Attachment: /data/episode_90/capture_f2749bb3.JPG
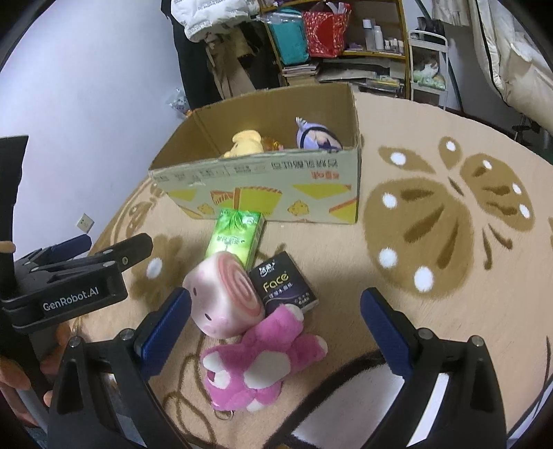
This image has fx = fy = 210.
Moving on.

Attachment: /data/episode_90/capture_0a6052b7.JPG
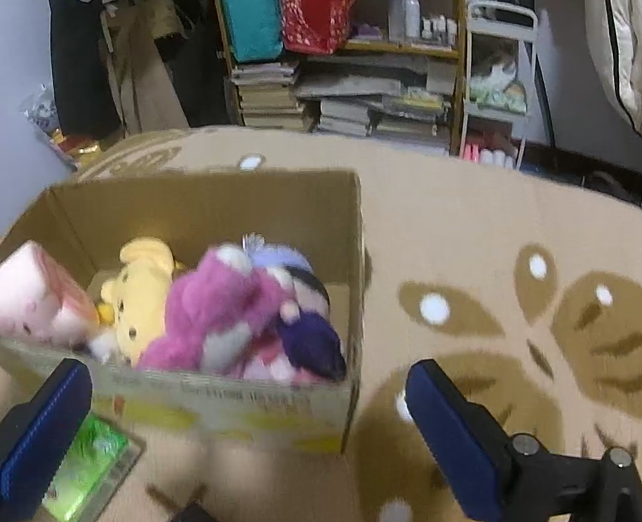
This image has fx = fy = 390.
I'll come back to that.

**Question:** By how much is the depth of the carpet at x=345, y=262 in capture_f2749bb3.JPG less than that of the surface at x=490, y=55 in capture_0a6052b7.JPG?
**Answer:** 0.745 m.

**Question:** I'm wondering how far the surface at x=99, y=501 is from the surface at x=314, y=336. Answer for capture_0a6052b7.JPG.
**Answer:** ~0.174 m.

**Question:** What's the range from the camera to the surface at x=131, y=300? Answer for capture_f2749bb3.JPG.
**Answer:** ~0.260 m.

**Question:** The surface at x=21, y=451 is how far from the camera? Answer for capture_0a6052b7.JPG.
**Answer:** ~0.054 m.

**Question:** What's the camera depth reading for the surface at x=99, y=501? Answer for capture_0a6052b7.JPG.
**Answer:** ~0.181 m.

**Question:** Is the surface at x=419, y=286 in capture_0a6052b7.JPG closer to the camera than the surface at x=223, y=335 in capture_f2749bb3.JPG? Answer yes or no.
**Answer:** No.

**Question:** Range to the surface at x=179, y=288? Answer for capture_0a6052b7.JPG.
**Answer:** ~0.195 m.

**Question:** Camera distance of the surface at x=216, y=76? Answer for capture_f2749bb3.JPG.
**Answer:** ~0.919 m.

